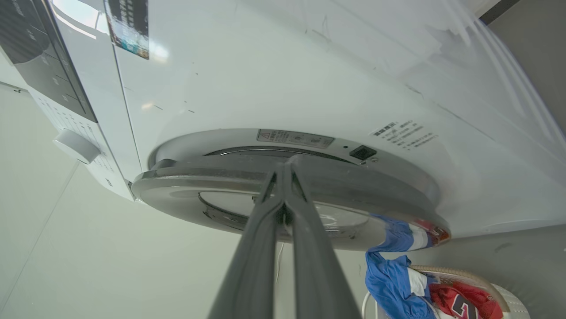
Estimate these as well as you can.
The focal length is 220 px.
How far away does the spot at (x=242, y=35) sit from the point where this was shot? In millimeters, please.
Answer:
133 mm
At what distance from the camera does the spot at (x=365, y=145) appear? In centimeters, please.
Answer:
21.8 cm
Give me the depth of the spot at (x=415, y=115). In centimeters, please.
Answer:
17.7 cm
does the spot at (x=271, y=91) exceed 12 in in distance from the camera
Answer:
no
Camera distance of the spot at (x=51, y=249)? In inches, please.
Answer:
28.3 in
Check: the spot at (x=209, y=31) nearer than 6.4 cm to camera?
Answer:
no
